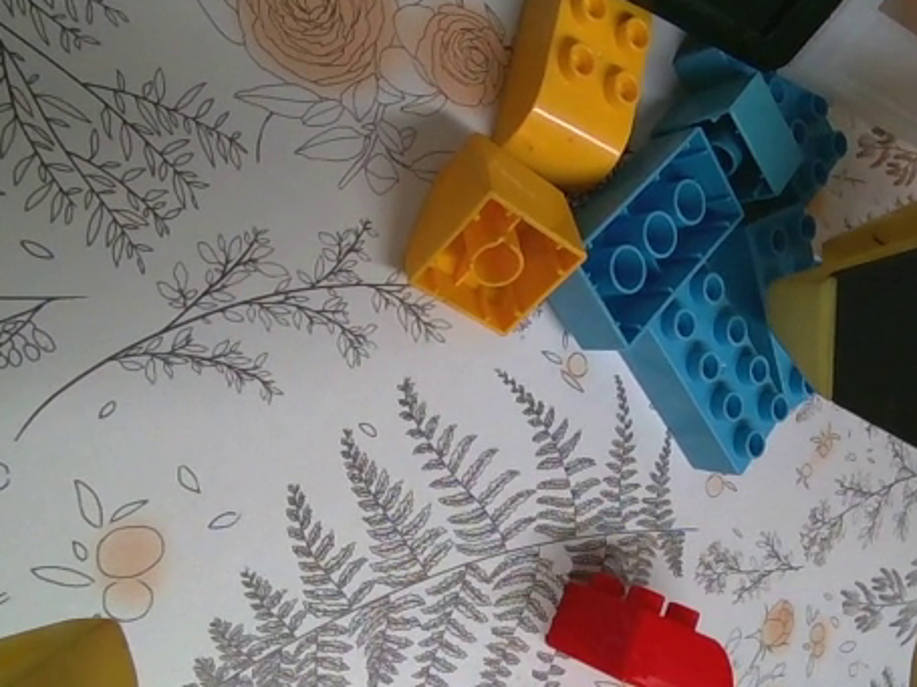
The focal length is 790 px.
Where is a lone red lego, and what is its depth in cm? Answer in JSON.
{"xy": [641, 643], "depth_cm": 20.3}
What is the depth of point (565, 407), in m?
0.227
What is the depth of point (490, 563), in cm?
21.3
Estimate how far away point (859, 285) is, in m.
0.200
